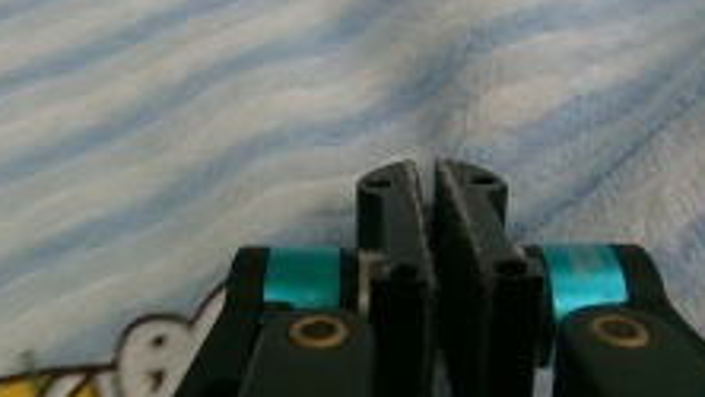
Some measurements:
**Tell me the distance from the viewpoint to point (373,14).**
15.7 cm

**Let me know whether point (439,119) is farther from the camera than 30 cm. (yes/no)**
No

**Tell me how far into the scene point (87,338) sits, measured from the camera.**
14.3 cm

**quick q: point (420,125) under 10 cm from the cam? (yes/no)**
No

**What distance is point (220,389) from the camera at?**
7.2 cm

